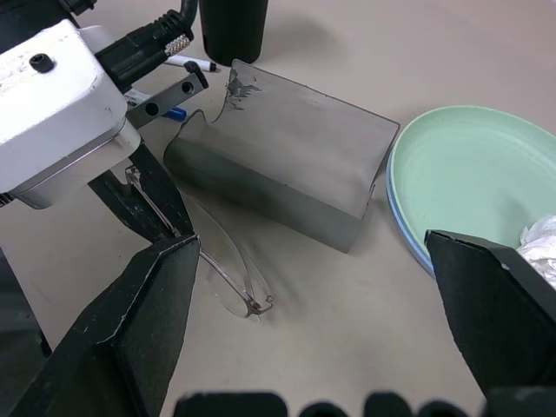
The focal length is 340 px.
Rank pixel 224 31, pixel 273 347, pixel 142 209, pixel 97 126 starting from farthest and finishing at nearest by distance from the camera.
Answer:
pixel 224 31
pixel 273 347
pixel 142 209
pixel 97 126

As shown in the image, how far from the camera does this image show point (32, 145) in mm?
81

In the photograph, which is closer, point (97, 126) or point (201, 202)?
point (97, 126)

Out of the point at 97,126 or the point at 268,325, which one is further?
the point at 268,325

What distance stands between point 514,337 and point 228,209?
18.3 centimetres

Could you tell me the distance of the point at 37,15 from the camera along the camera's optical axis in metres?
0.12

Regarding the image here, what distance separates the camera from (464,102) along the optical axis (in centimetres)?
33.0

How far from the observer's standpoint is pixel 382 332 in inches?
8.29

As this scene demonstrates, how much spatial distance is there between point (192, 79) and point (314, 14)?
255 mm

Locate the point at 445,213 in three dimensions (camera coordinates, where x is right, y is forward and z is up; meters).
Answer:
(0.126, 0.250, -0.004)

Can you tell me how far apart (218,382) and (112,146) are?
14.8 cm

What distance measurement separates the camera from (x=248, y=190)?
225 mm

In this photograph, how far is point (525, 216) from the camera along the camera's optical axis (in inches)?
10.30

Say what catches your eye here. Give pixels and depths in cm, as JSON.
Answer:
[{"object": "mint green round plate", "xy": [473, 174], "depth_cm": 27.7}, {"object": "light blue plate", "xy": [396, 217], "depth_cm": 21.9}, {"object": "grey felt-like rectangular case", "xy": [287, 174], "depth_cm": 23.6}]

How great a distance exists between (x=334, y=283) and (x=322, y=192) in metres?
0.06

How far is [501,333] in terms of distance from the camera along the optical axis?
0.07m

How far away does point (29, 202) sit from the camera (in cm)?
10.1

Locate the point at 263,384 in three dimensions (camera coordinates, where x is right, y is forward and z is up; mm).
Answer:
(-5, 190, -99)
